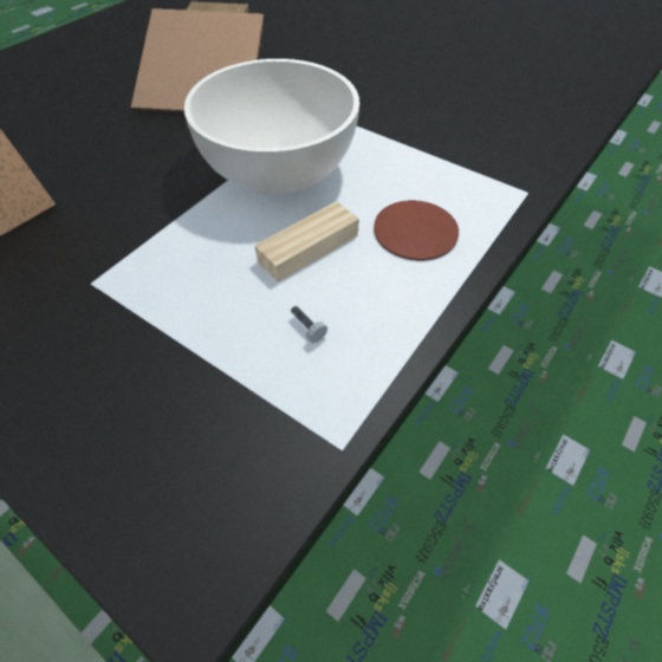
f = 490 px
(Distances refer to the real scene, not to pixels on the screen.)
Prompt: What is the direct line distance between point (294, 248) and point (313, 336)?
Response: 9 cm

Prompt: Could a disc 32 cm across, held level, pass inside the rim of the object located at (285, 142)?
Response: no

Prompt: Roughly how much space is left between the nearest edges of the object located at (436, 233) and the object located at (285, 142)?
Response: 6 cm

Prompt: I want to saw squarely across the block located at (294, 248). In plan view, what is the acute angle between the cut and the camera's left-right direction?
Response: 50 deg

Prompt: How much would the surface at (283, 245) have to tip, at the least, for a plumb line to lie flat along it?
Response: 90 deg

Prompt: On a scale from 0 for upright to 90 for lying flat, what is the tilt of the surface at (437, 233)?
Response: 90 deg

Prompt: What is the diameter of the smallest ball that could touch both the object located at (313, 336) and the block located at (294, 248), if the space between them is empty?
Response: 4 cm

